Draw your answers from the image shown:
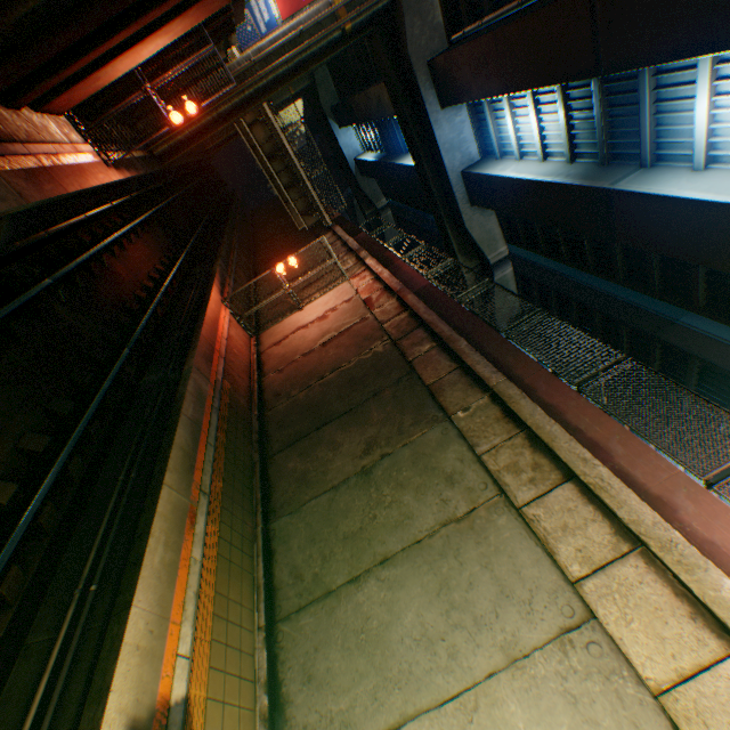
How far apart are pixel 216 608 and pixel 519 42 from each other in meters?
17.9

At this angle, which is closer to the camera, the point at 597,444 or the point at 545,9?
the point at 597,444

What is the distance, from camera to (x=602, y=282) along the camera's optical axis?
20.4m

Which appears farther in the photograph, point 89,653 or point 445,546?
point 445,546

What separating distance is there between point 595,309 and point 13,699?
23.2 metres

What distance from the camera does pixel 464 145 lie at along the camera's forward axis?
66.8ft

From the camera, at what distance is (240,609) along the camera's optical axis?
6.19 meters

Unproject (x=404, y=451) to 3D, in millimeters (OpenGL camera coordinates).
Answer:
(840, -1839, -7793)

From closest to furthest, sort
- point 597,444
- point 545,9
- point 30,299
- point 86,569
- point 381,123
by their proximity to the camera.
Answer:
point 86,569 → point 597,444 → point 30,299 → point 545,9 → point 381,123

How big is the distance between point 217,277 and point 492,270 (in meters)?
17.8

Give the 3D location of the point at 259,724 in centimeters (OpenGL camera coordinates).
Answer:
(-152, -518, -526)

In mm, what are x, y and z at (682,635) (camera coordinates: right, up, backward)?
(3542, -3021, -4070)

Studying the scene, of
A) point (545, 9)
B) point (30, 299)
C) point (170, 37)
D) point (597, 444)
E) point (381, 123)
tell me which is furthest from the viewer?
point (381, 123)

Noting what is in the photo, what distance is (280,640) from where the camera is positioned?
6.13 m

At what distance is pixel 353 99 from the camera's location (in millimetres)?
31391

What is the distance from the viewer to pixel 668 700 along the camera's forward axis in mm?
3795

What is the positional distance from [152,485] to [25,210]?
20.2 feet

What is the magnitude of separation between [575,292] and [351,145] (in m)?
32.7

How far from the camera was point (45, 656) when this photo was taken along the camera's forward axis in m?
4.32

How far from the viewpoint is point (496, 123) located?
728 inches

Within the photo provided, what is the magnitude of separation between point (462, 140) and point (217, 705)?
78.8 ft

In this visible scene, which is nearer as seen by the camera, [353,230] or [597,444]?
[597,444]

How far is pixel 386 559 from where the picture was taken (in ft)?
20.7
